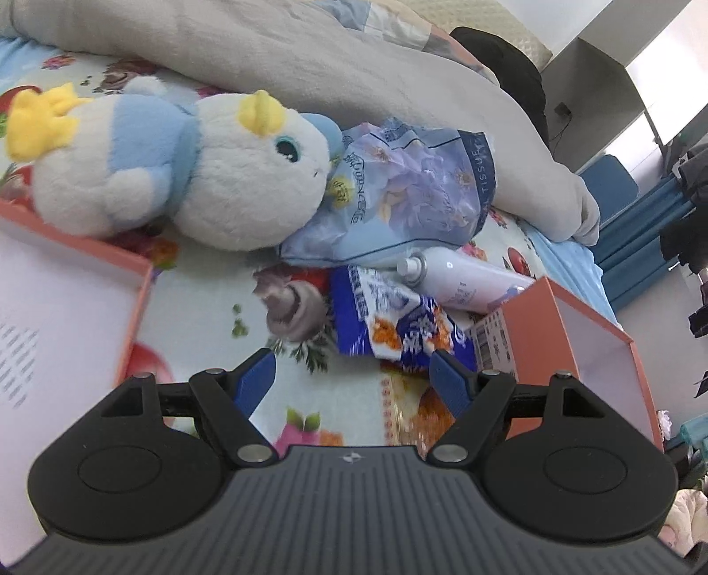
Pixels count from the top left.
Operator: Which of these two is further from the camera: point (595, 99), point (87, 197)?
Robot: point (595, 99)
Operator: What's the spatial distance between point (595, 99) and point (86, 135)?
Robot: 2.40 m
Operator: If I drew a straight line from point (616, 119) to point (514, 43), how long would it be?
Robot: 0.76 m
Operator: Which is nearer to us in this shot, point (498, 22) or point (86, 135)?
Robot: point (86, 135)
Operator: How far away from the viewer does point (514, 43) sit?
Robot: 1.36 m
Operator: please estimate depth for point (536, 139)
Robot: 0.75 m
